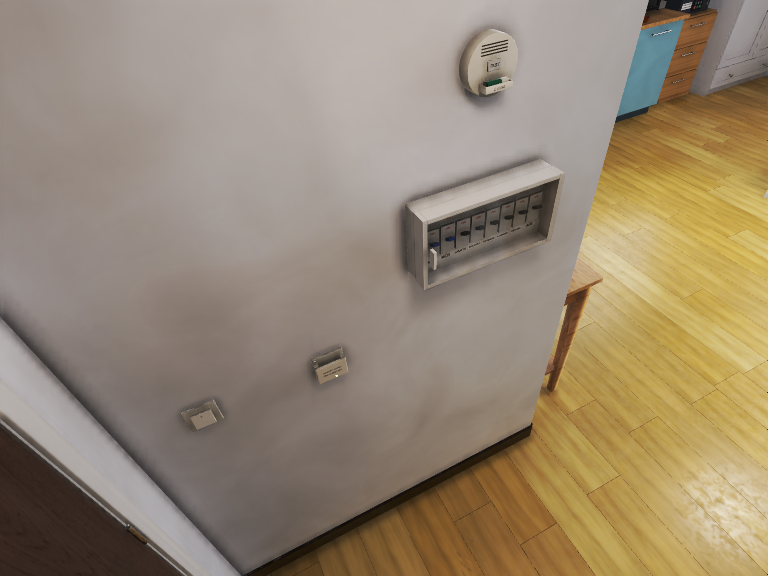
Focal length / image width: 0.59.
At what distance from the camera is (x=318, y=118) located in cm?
82.9

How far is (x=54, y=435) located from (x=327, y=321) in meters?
0.58

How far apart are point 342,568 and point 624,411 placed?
1516mm

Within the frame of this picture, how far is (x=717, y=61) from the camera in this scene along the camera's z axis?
462.7 centimetres

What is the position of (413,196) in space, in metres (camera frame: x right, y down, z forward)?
(0.066, -0.205, 1.034)

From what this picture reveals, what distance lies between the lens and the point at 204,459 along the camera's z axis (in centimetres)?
126.9

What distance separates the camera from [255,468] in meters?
1.40

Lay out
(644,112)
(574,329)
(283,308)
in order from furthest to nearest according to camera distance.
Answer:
(644,112) > (574,329) > (283,308)

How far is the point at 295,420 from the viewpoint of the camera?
1344 mm

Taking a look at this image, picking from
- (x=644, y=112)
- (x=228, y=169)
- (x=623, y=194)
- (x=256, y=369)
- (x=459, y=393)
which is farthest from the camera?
(x=644, y=112)

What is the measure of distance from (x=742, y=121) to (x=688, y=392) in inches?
137.88

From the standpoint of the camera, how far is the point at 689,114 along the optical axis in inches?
180.59

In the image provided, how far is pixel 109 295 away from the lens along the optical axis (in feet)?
2.81

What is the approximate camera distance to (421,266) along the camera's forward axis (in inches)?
42.14

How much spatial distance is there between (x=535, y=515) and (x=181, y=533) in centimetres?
141.3

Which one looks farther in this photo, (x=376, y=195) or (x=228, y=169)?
(x=376, y=195)

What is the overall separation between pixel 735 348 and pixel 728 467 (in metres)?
0.76

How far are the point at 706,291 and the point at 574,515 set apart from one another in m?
1.74

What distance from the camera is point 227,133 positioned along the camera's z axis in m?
0.78

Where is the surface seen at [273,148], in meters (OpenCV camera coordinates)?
(-0.198, -0.250, 0.826)

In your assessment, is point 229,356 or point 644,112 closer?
point 229,356

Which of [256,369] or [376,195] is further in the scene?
[256,369]

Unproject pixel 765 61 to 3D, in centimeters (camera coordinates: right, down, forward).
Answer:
(407.8, -242.1, 493.4)
